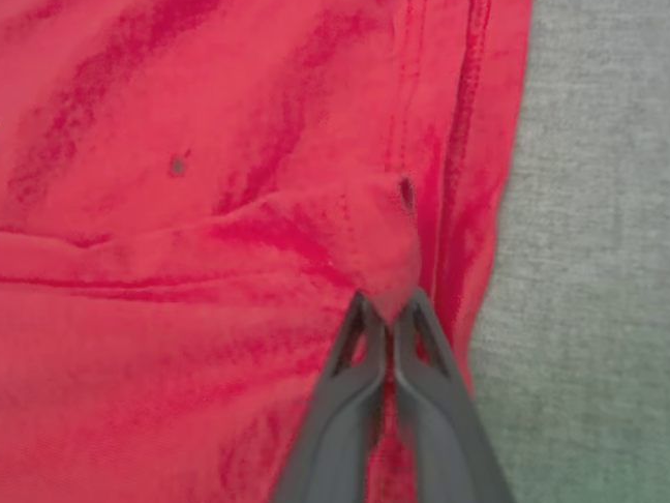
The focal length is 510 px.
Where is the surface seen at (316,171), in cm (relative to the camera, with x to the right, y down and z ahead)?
(-0.4, -2.0, 13.1)

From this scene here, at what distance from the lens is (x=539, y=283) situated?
0.350 feet

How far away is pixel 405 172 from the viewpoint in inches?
4.61

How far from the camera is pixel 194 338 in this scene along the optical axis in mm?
120

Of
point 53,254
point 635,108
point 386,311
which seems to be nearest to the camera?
point 386,311

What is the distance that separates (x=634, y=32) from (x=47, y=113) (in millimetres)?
167

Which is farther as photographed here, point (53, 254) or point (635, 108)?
point (53, 254)

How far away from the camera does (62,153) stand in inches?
6.11

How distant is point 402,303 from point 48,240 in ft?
0.34

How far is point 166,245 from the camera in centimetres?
13.2

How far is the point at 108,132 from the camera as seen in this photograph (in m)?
0.15

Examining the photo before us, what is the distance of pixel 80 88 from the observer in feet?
0.52

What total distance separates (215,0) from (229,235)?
0.08 metres

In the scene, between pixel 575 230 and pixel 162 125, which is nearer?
pixel 575 230

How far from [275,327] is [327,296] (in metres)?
0.01

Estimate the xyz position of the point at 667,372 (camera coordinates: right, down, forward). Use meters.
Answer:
(0.066, 0.024, 0.094)

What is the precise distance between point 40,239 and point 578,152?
142mm

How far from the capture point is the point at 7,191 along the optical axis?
0.15m

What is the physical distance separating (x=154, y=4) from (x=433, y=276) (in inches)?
4.94

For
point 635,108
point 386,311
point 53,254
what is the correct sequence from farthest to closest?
1. point 53,254
2. point 635,108
3. point 386,311

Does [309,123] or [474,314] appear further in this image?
[309,123]

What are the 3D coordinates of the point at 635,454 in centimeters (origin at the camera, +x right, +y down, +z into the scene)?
(5.8, 3.9, 9.0)

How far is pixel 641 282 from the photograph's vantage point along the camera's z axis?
10.1cm
